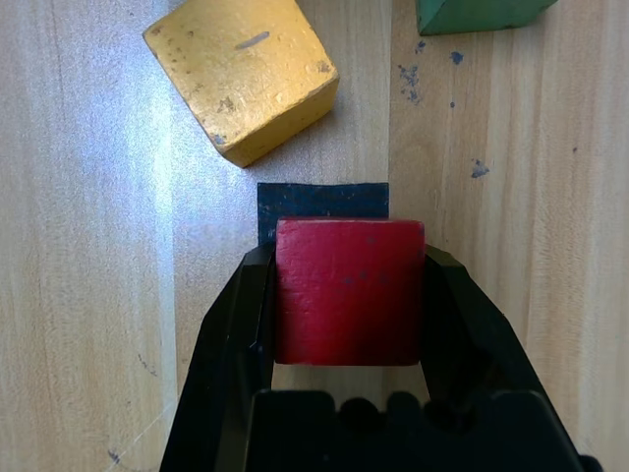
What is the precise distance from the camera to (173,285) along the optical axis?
0.142 m

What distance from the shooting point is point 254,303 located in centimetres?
9.2

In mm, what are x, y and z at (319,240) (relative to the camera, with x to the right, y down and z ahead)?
(3, 1, 111)

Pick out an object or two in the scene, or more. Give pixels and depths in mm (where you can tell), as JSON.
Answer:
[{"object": "bright red matte cube", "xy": [348, 291], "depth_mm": 110}, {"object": "pale green matte cube", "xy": [481, 13]}]

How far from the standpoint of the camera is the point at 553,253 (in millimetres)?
149

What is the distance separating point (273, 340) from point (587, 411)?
0.446 feet

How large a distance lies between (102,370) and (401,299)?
0.375 feet

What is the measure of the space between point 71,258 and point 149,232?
0.030m

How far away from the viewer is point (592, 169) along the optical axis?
0.486 ft

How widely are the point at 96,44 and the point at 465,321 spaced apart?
0.145 m

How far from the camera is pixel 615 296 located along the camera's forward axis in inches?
5.94

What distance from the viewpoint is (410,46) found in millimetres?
144

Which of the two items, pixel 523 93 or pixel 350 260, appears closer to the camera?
pixel 350 260

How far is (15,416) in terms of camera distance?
0.473 feet

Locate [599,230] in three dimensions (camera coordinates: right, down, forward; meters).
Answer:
(0.113, -0.002, 0.149)

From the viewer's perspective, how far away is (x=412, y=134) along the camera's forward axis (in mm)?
146

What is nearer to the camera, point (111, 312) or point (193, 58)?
point (193, 58)
